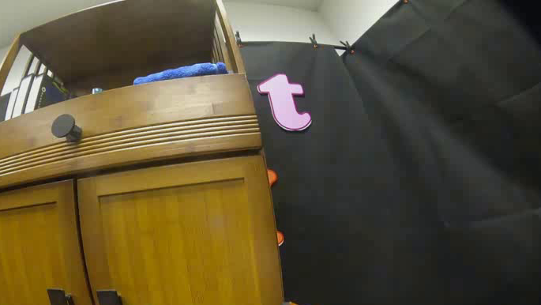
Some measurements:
Could you figure out which of the point at x=335, y=69 and the point at x=291, y=249 is farther away?
The farther one is the point at x=335, y=69.
What's the z-distance of the point at x=348, y=206 from the camera, in inches?
Around 39.0 inches.
I want to know how far the point at x=387, y=146 is from the camera. In inches, please.
Estimated at 42.4 inches.
Distance from camera to the point at x=429, y=221: does it exceed 21 inches? (Y/N)
Y
Please tell me the depth of the point at x=232, y=79 as seen from the camera. In inches, please.
The camera is 16.4 inches from the point at x=232, y=79.
What is the distance between the camera and the point at x=286, y=178, in inches?
I'd estimate 39.0 inches.
Based on this photo, what's the distance between the point at x=348, y=206 and the point at x=291, y=249, in inches?
About 12.2 inches apart.
